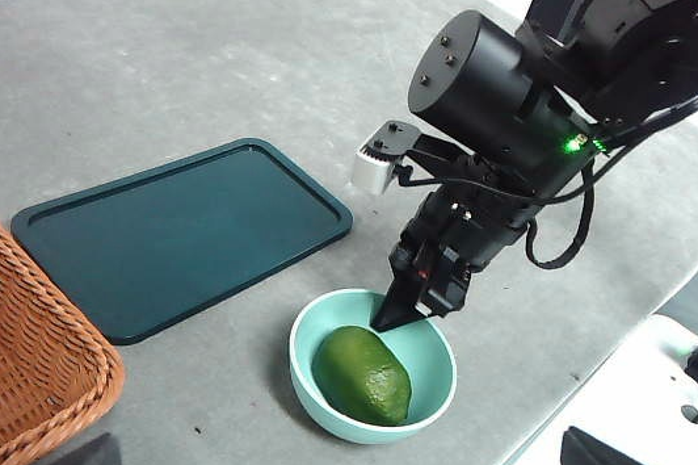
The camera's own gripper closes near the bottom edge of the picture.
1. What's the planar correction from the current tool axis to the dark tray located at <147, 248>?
It's 17 centimeters left and 6 centimeters down.
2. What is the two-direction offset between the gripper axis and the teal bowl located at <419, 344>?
Shift 6 centimeters right and 12 centimeters down.
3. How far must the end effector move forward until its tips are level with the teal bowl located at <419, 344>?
Estimated 31 centimeters.
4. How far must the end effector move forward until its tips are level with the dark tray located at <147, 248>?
Approx. 39 centimeters.
